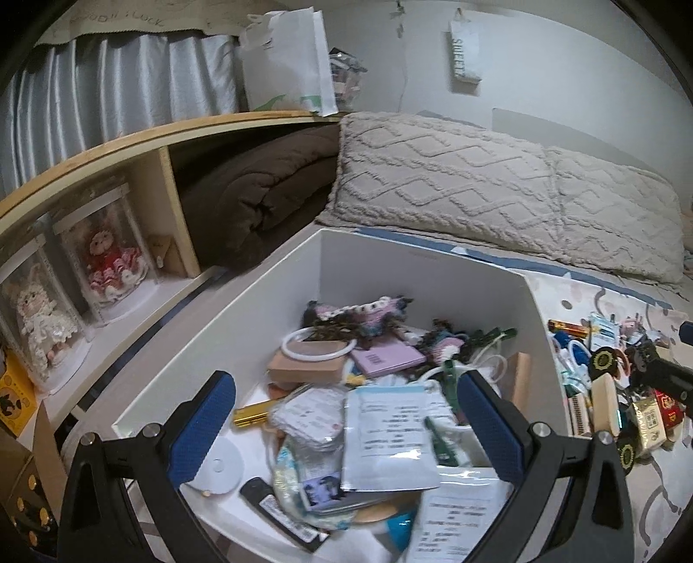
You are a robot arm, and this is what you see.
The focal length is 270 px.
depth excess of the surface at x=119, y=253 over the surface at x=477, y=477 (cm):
23.0
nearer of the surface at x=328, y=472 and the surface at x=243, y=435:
surface at x=328, y=472
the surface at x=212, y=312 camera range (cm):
40.0
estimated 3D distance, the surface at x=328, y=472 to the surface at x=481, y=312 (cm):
25.5
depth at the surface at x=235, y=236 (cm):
42.7
